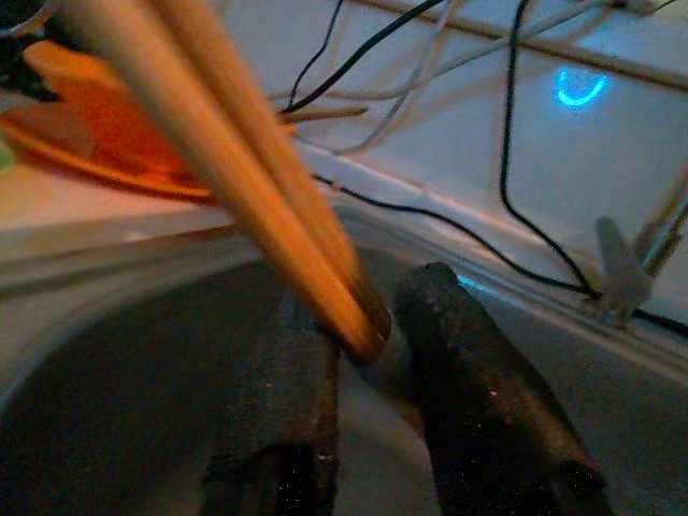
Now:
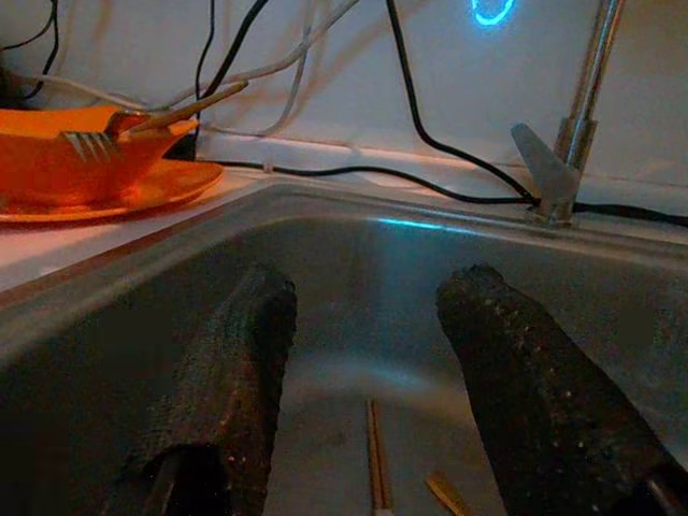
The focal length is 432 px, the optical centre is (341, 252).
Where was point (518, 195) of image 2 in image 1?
[579, 283]
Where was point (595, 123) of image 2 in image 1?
[680, 236]
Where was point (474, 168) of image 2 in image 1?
[541, 244]
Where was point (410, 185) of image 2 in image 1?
[469, 241]
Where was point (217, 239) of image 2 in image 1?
hidden
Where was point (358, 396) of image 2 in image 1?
[367, 434]
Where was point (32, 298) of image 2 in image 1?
[122, 262]
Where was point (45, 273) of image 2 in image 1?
[132, 239]
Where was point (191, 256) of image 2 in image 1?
[261, 257]
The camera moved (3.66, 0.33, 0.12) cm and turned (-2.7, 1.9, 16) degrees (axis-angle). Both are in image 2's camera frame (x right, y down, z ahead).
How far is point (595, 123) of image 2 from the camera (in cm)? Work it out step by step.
Same point in image 1: (680, 236)
Lens distortion: small
Without the rotation = (680, 236) rotated by (2.7, -1.9, -16) degrees = (640, 127)
Shift in x = 640 - 595 = 45 px
Pixels from centre = 640 - 341 = 299 px
Depth = (focal length × move right - pixels from centre × move ahead) / shift = (432 × 3.66 - 299 × 0.12) / 45 = (1581.12 - 35.88) / 45 = 1545.24 / 45 = 34.3 cm
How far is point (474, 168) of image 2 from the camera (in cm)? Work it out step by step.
Same point in image 1: (541, 244)
Lens distortion: small
Without the rotation = (541, 244) rotated by (2.7, -1.9, -16) degrees = (512, 172)
Shift in x = 512 - 474 = 38 px
Pixels from centre = 512 - 341 = 171 px
Depth = (focal length × move right - pixels from centre × move ahead) / shift = (432 × 3.66 - 171 × 0.12) / 38 = (1581.12 - 20.52) / 38 = 1560.6 / 38 = 41.1 cm
